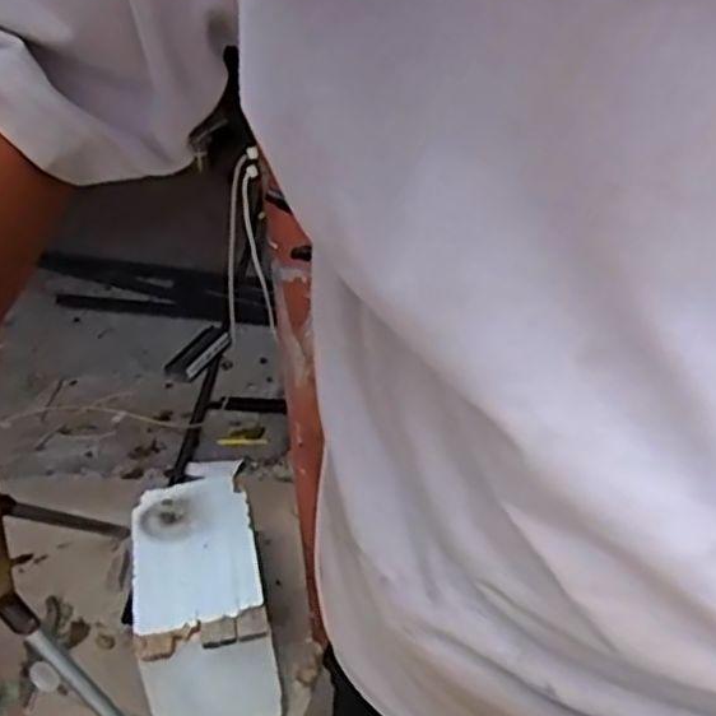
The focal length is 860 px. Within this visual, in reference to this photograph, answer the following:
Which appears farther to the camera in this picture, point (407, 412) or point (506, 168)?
point (407, 412)

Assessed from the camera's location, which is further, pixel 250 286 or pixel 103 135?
pixel 250 286

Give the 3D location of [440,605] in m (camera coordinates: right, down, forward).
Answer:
(0.033, 0.100, 0.358)

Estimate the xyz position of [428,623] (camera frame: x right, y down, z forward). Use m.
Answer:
(0.028, 0.108, 0.360)

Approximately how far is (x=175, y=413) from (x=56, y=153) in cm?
193.4

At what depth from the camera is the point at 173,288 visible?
2713 mm

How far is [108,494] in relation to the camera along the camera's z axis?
6.230 feet

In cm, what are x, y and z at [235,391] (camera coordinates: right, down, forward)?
(-33.1, 8.9, 228.3)

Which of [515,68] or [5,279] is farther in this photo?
[5,279]

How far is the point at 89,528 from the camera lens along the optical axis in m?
1.67

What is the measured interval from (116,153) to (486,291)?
6.04 inches

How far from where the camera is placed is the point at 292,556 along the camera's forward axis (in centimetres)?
161.0

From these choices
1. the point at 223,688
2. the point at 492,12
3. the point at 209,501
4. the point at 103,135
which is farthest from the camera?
the point at 209,501

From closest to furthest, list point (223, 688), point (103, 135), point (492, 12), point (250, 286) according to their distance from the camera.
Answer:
point (492, 12) → point (103, 135) → point (223, 688) → point (250, 286)

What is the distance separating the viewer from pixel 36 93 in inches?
9.94

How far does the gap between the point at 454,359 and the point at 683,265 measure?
0.186 feet

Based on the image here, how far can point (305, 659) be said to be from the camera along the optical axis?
142.1 cm

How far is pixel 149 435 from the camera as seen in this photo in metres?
2.05

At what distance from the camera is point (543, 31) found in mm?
165

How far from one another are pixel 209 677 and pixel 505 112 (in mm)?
1212

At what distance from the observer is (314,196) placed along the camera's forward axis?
20.2 cm

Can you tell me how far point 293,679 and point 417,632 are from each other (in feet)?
3.68
